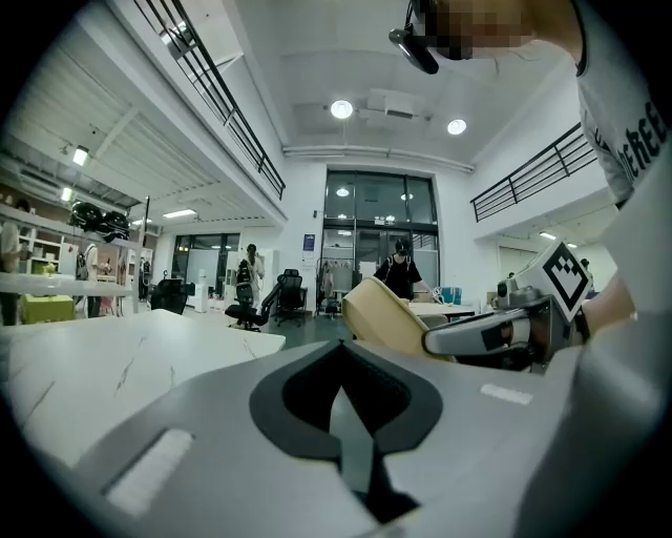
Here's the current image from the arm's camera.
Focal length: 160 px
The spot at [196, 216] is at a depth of 9.5 ft.
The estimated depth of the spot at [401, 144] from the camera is 13.2 ft.
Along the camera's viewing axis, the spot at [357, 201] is 14.8 ft out.
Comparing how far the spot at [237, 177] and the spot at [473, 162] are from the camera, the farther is the spot at [473, 162].
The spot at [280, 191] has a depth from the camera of 13.4 ft.
